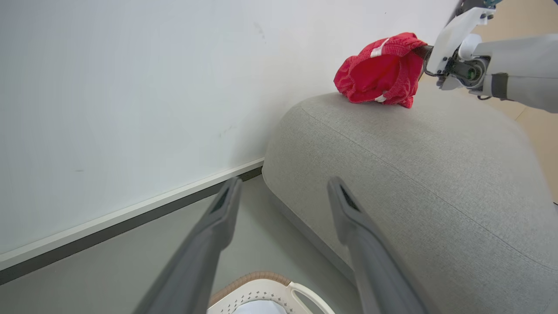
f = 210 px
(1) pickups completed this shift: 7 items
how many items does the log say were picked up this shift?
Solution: The log says 7 items were picked up this shift.
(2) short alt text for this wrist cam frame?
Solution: Robot arm with red cloth over a grey couch
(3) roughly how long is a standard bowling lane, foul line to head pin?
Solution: About 60 feet (18 m)
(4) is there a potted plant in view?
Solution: No, no plant here
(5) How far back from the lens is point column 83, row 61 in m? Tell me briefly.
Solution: 0.284 m or so.
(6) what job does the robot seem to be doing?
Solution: Picking up laundry
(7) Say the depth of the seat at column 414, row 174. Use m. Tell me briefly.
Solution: Roughly 0.349 m from the viewpoint.
